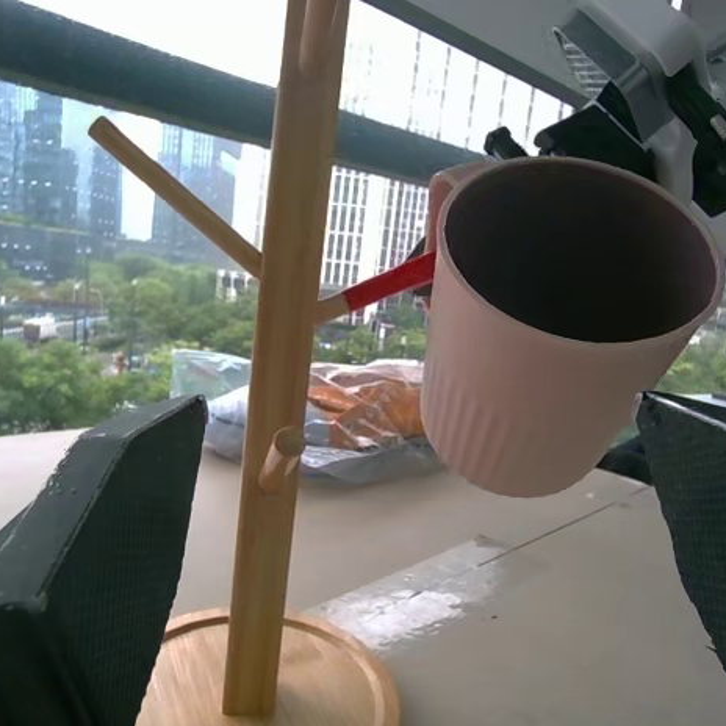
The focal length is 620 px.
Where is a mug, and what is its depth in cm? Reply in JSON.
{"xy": [556, 359], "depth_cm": 15.6}
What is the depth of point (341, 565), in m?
0.403
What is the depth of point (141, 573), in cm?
7.3
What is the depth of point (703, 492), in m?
0.082
